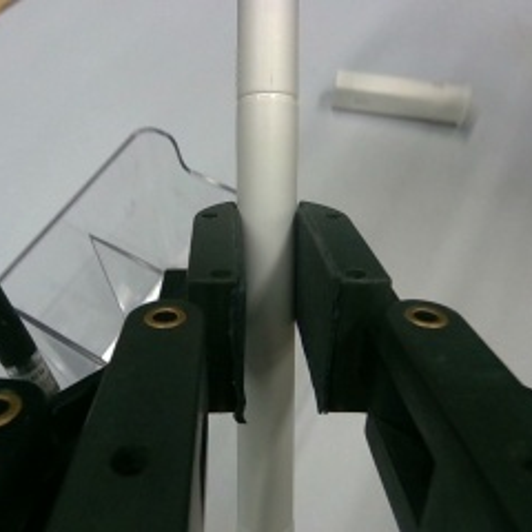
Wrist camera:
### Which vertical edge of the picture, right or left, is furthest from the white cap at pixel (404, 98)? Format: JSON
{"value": "left"}

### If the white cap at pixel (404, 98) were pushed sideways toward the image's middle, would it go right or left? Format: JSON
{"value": "left"}

